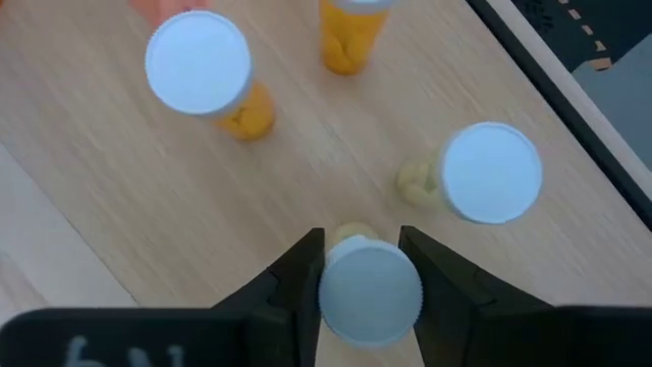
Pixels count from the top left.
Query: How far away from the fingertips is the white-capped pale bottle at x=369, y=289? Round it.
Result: 3 cm
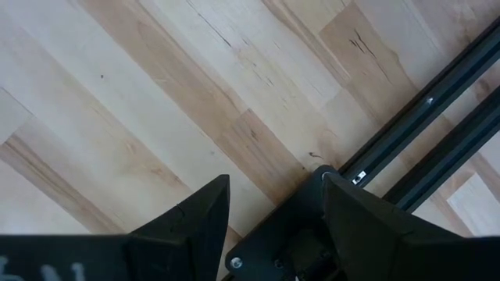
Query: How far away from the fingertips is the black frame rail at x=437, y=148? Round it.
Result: 23 cm
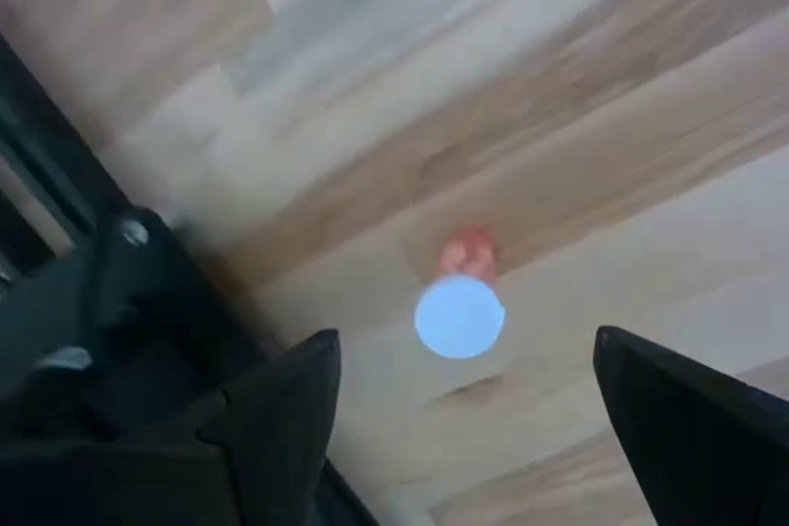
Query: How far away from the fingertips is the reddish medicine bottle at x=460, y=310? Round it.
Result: 3 cm
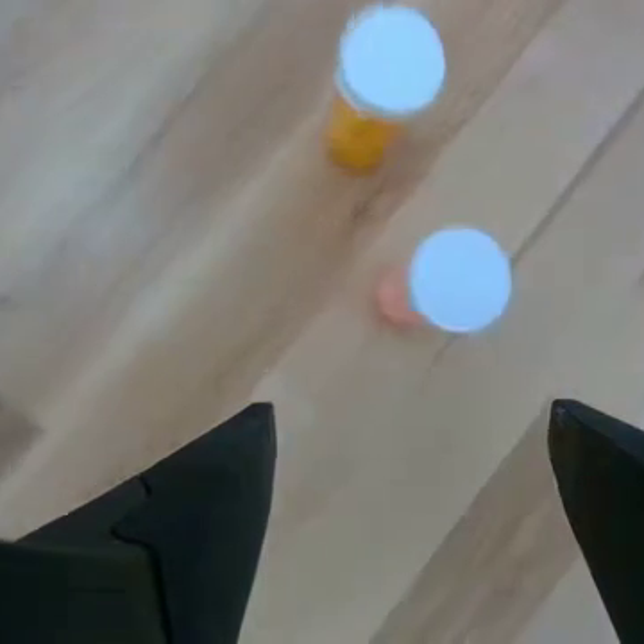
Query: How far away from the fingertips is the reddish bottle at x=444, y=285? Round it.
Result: 4 cm
